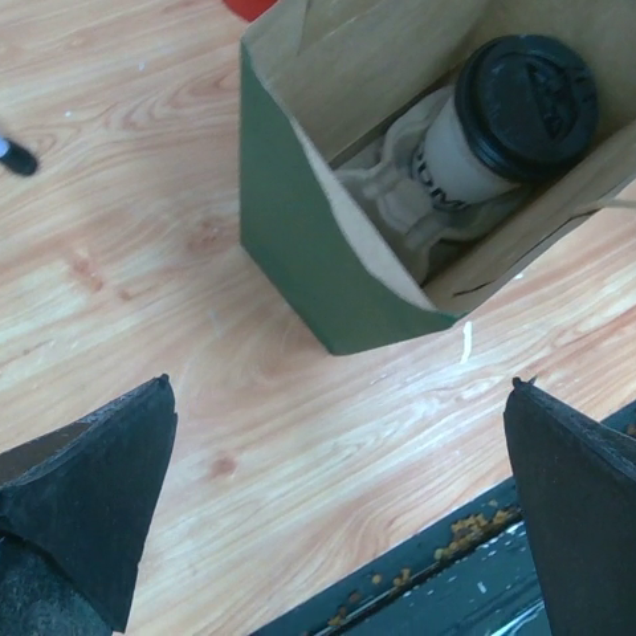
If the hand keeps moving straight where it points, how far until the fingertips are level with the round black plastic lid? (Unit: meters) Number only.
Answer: 0.219
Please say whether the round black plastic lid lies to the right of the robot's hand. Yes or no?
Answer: yes
